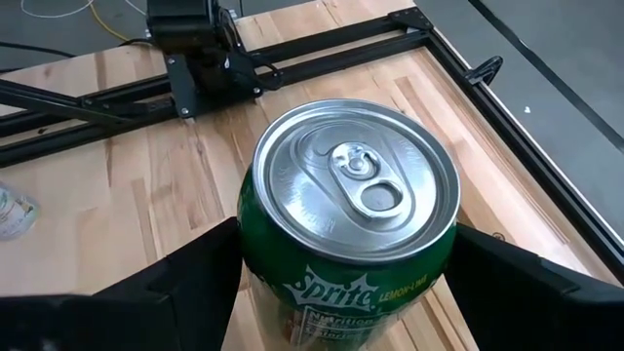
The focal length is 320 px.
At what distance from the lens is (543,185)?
422 millimetres

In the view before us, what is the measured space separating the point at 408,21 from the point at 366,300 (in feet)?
1.888

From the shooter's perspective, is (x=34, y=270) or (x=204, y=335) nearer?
(x=204, y=335)

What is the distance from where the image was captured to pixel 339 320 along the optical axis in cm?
8.1

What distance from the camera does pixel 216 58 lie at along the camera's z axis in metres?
0.412

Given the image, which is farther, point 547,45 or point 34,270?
point 547,45

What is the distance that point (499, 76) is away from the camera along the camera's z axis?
1677 millimetres

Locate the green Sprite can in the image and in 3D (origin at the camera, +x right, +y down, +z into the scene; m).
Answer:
(352,214), at (0.008, 0.010, 0.075)

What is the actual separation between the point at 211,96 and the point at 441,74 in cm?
36.6

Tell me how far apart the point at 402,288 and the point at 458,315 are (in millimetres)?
331

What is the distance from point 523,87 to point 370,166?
1.947 m

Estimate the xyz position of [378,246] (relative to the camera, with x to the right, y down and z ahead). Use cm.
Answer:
(1.4, 1.6, 7.2)

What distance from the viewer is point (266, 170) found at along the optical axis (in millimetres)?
80

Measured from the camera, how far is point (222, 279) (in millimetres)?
82

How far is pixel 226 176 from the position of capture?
422 mm

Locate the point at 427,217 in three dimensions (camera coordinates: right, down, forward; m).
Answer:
(0.027, 0.011, 0.077)

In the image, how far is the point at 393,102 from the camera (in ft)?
1.598

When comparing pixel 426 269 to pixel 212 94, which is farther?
pixel 212 94
